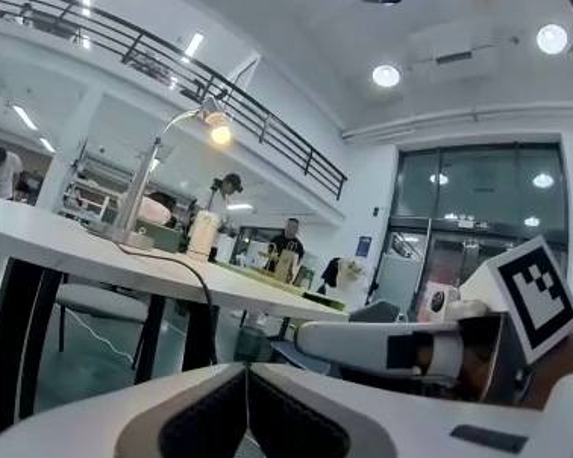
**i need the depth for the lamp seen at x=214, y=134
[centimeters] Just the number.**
57.6

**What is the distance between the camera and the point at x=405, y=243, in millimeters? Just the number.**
4581

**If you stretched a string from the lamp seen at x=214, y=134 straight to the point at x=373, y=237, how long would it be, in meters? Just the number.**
4.700

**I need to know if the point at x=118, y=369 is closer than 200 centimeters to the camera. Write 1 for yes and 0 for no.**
1

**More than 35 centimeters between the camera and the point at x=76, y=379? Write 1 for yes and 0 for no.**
1

